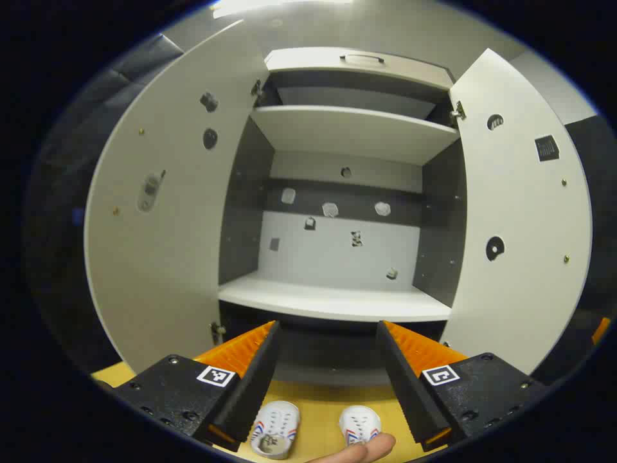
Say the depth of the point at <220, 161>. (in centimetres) approximately 31.5 cm
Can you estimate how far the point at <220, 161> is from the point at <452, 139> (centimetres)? approximately 50.0 cm
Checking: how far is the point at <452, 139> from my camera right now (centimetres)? approximately 34.9 cm
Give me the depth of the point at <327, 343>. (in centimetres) approximately 46.9 cm
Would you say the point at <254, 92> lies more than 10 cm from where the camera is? yes
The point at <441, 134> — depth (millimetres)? approximately 348 mm
